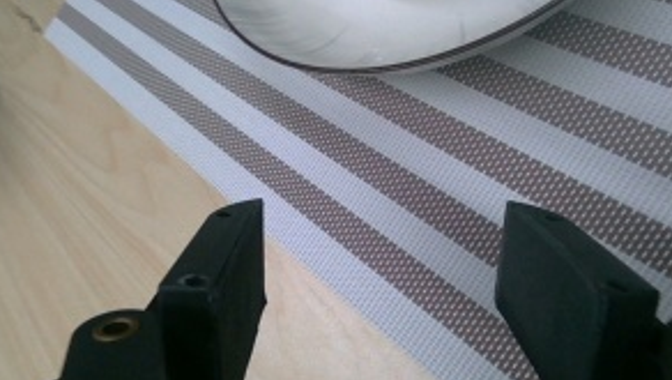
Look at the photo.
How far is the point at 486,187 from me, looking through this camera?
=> approximately 0.155 m
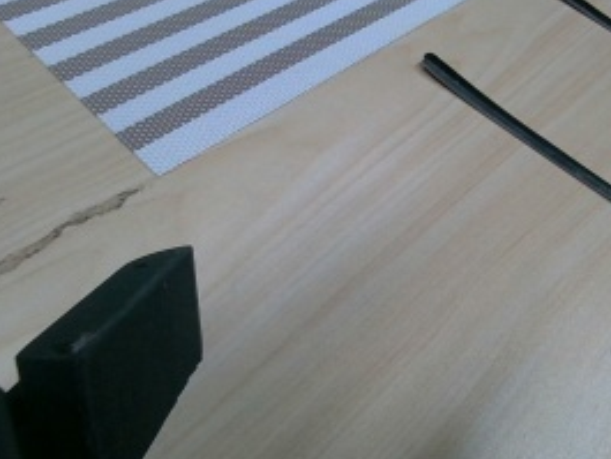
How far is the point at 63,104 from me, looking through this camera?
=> approximately 0.193 m
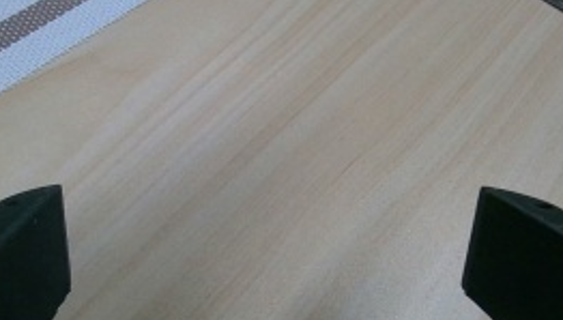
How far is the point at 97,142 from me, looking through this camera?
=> approximately 0.143 m
